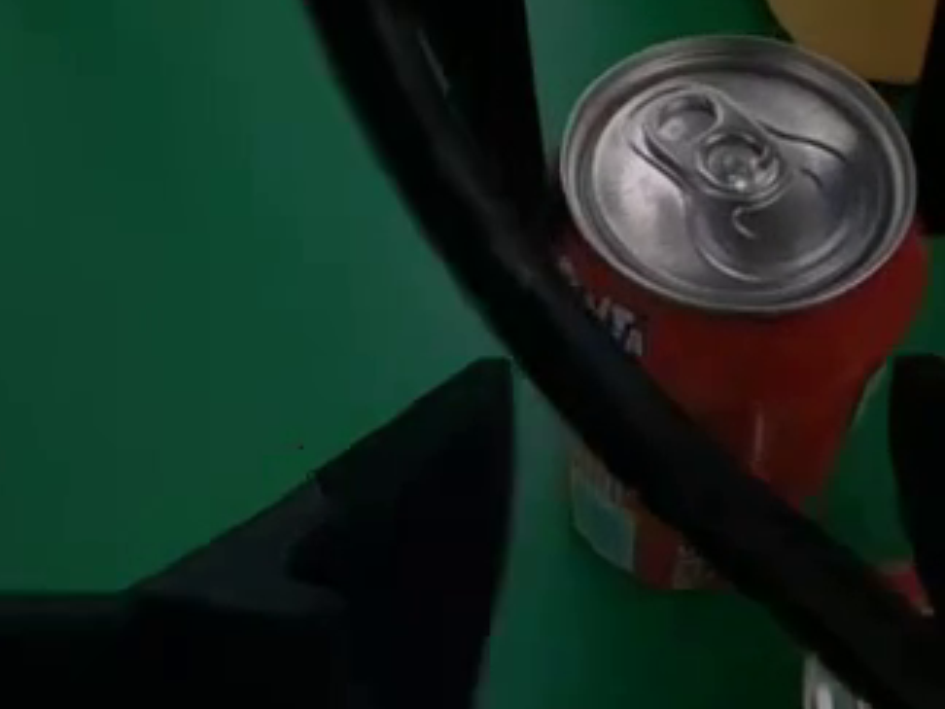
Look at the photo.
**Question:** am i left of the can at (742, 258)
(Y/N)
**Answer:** Y

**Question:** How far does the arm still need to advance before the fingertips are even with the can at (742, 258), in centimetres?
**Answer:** Still 3.3 cm.

